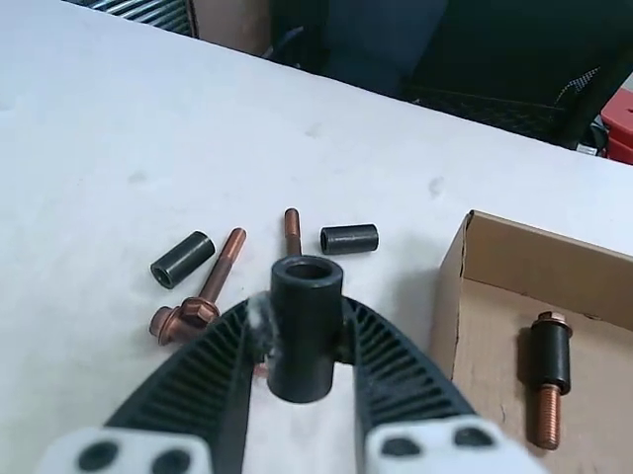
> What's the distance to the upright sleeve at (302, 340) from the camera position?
0.118 m
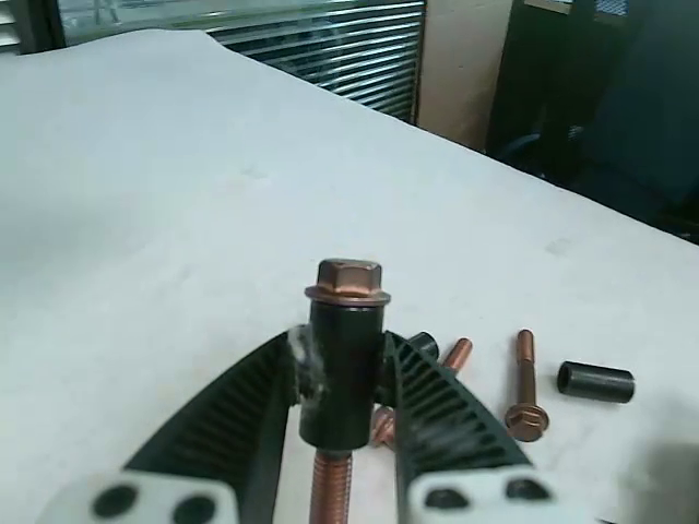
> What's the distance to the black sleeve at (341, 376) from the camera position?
0.118 m
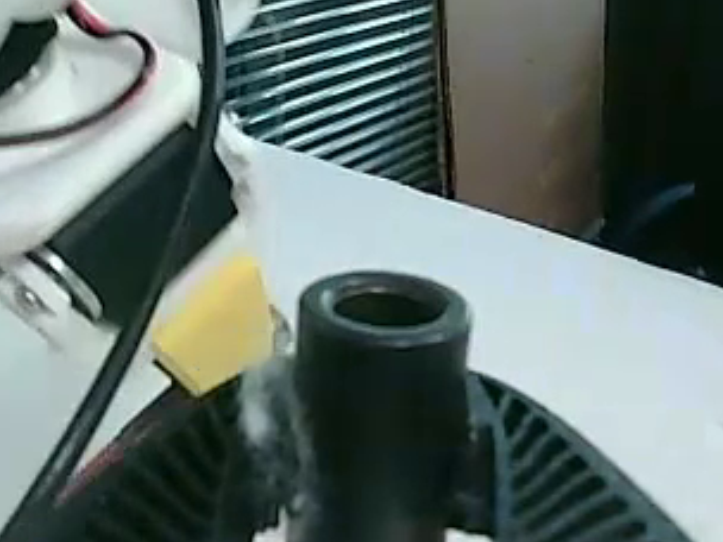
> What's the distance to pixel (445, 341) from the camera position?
0.111 m
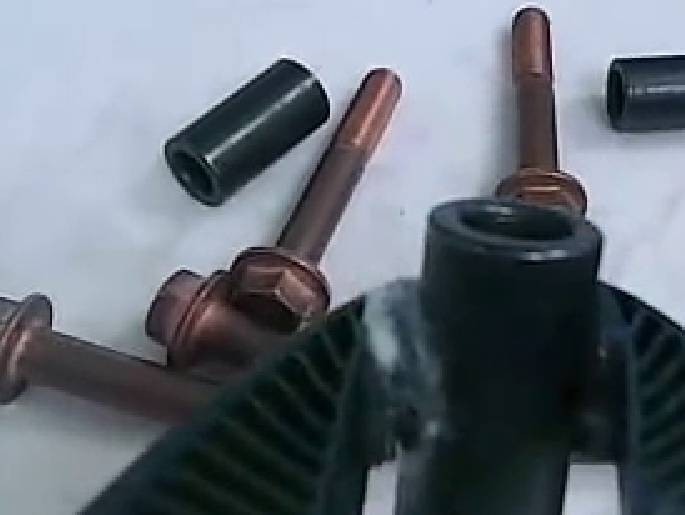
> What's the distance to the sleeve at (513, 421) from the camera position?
0.121 m
